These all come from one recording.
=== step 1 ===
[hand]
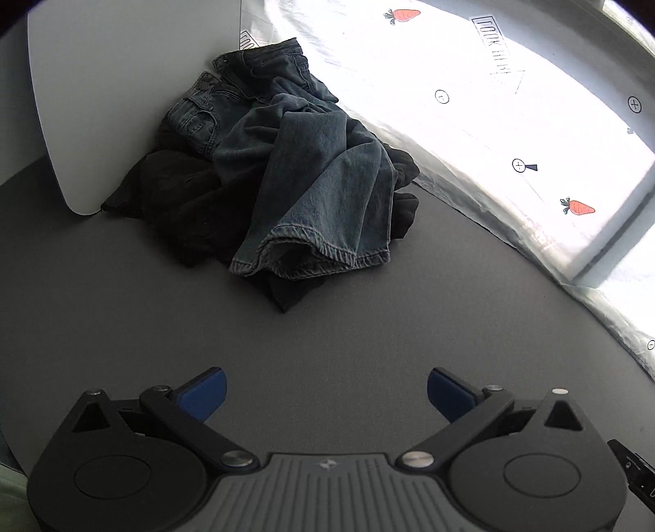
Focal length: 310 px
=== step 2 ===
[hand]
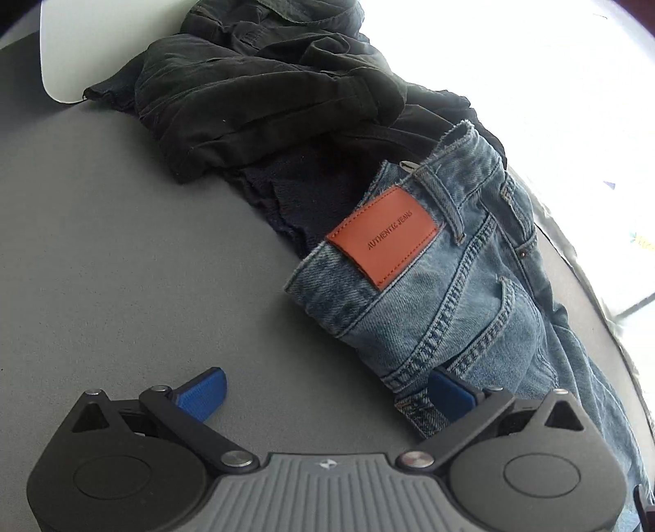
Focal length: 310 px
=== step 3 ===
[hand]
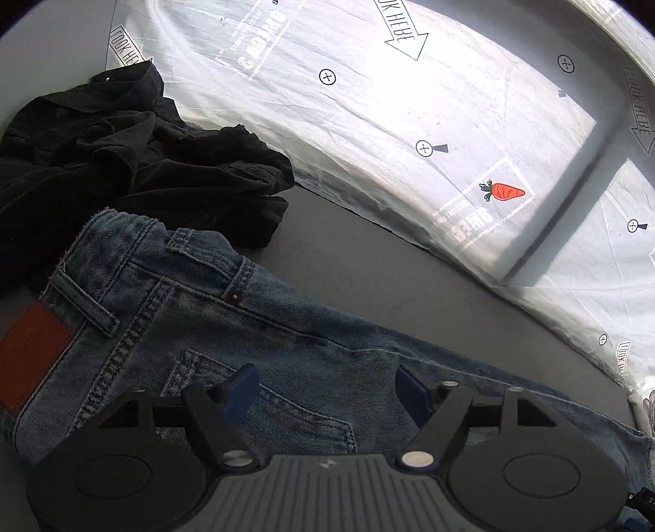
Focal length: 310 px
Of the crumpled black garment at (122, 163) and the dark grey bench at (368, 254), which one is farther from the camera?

The dark grey bench

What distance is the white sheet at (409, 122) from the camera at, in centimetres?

About 40cm

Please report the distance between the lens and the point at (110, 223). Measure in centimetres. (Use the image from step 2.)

About 17cm

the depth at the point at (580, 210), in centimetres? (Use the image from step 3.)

About 35cm

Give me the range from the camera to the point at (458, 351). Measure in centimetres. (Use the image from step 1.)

About 33cm

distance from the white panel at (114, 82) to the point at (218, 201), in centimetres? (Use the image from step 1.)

About 26cm

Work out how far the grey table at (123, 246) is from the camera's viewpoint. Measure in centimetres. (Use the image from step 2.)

About 17cm

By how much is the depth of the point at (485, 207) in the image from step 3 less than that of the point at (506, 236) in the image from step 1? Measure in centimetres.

7cm

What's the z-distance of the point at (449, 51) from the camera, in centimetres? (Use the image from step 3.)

About 30cm

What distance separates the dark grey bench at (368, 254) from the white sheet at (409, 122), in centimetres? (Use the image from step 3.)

About 22cm

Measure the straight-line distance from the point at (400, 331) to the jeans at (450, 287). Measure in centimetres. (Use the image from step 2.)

About 5cm

